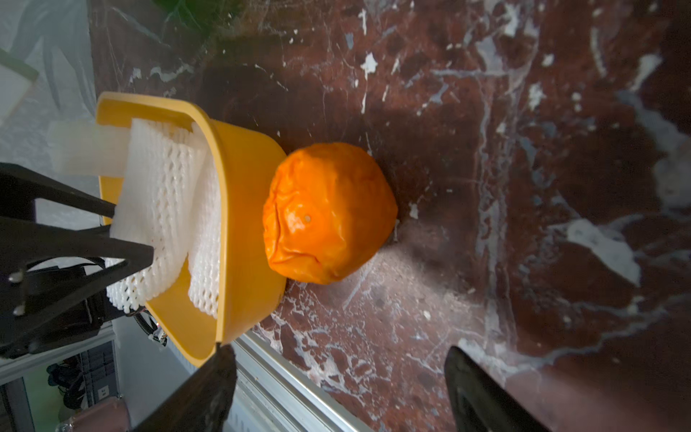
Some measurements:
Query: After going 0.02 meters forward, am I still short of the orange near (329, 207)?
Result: Yes
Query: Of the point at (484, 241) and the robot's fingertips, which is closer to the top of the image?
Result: The point at (484, 241)
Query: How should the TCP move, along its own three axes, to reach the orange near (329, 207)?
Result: 0.004 meters to the left, 0.045 meters up, 0.031 meters forward
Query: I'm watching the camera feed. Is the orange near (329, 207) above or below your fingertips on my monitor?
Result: Above
